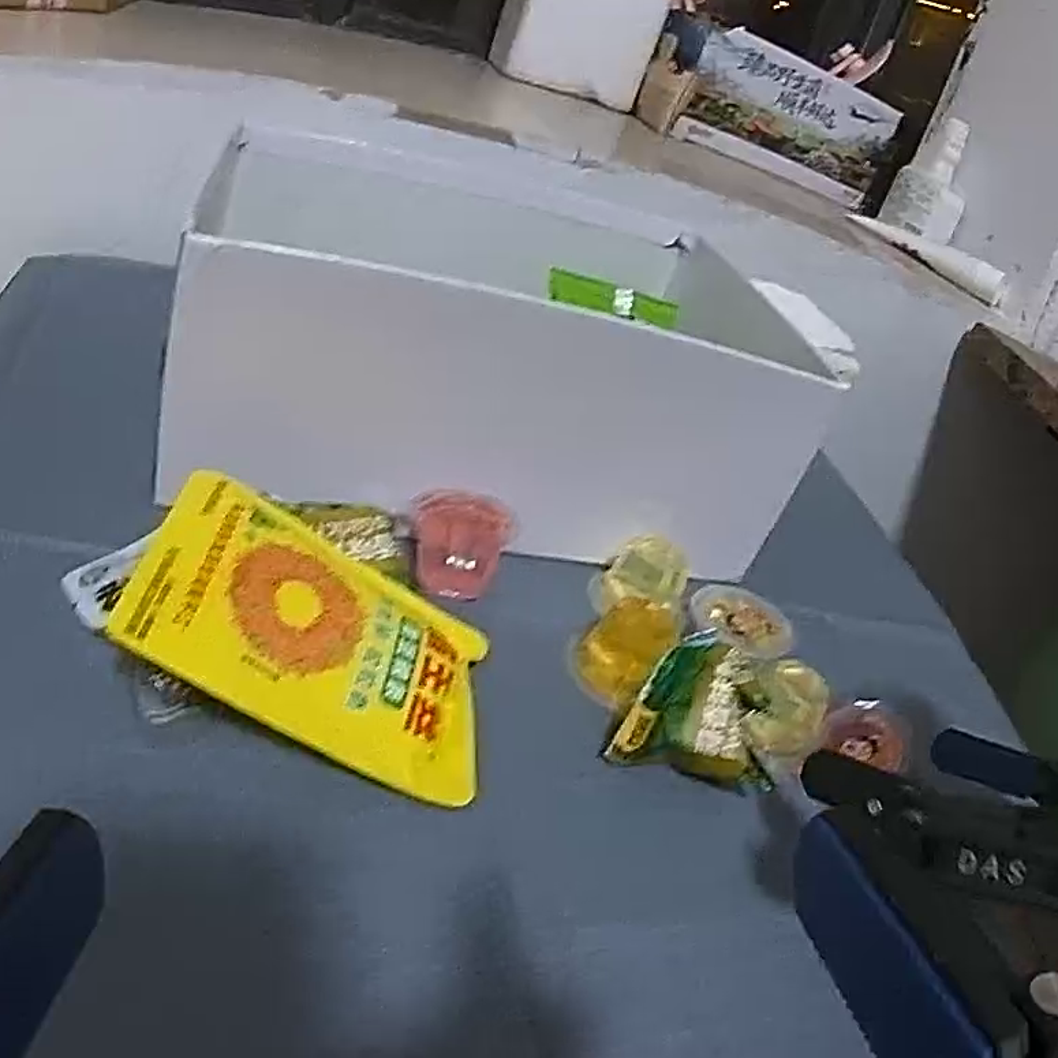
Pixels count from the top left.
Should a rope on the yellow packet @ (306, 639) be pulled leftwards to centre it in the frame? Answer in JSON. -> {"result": "no"}
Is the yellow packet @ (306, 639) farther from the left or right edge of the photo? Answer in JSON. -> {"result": "right"}
